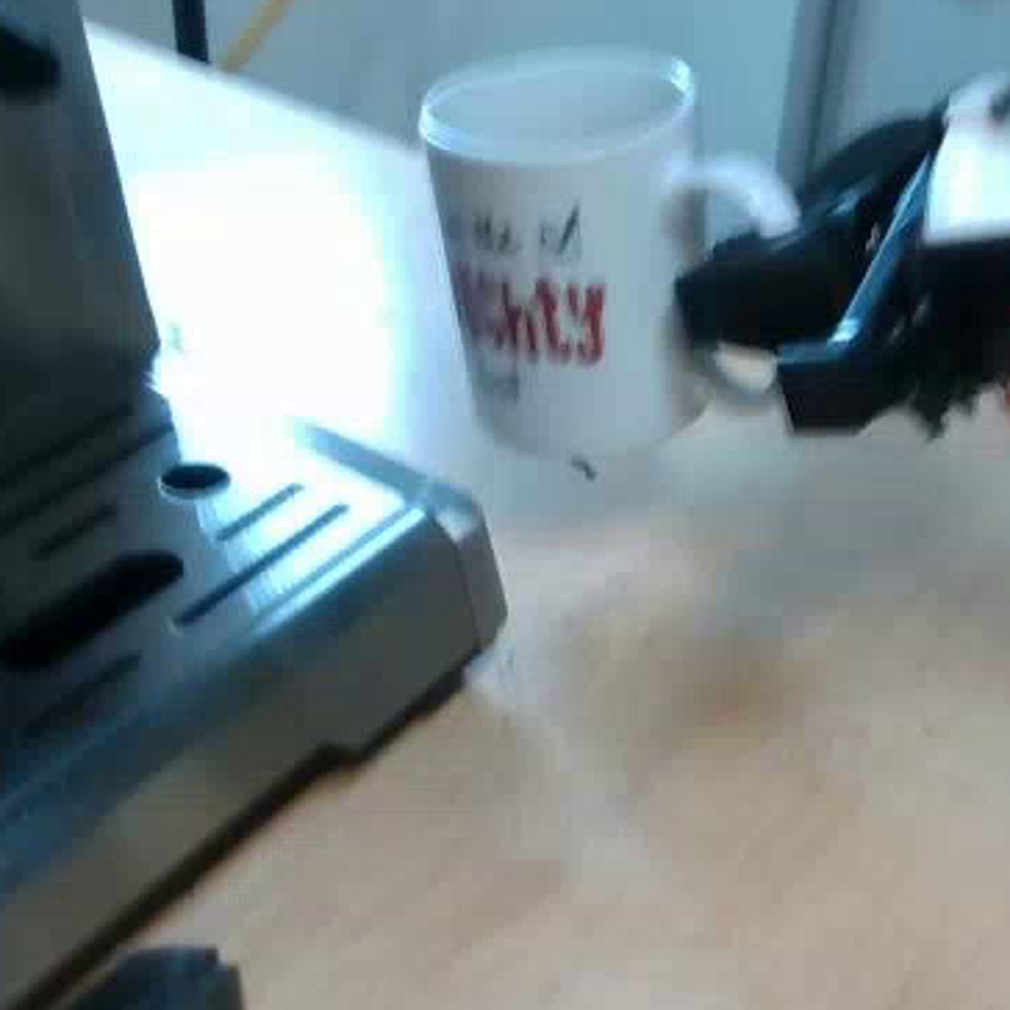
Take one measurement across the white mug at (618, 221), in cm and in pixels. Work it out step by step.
Physical size ~ 11.9 cm
Endpoints: (584, 52), (663, 438)
Size in pixels = sqrt((663 - 584)**2 + (438 - 52)**2) = 394 px
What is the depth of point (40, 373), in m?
0.477
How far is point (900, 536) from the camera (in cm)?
58.4
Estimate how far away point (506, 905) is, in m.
0.437
